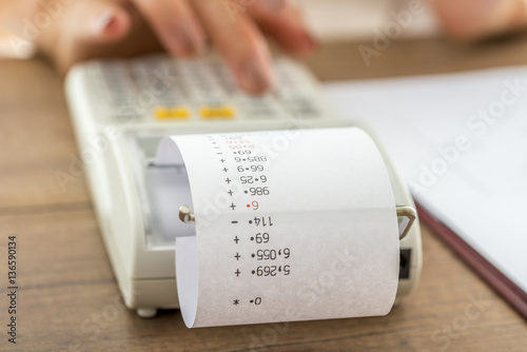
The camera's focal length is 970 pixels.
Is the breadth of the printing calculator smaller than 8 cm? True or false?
False.

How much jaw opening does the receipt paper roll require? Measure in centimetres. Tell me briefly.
About 5.8 cm.

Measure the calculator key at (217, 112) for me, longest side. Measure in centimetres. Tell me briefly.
1.3 cm, roughly.

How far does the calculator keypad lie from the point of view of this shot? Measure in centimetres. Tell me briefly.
36.5 cm.

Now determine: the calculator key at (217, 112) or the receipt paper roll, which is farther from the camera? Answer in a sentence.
The calculator key is farther.

